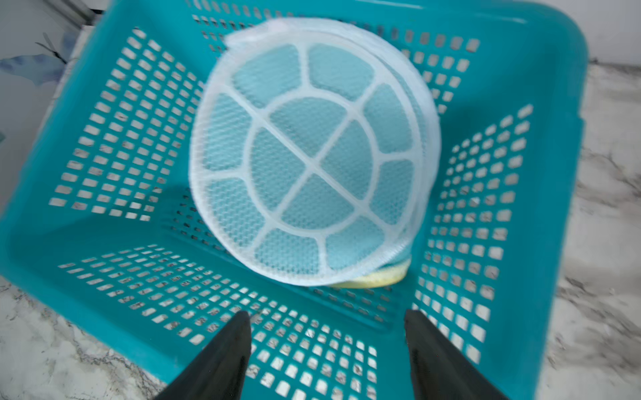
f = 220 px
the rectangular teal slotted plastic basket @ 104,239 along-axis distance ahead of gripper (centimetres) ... 10.2
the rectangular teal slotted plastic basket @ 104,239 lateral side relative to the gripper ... left
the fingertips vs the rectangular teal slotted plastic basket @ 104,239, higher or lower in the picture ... lower
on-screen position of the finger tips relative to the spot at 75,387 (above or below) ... above
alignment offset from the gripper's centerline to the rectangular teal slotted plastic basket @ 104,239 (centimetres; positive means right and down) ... (-19.9, 3.3)
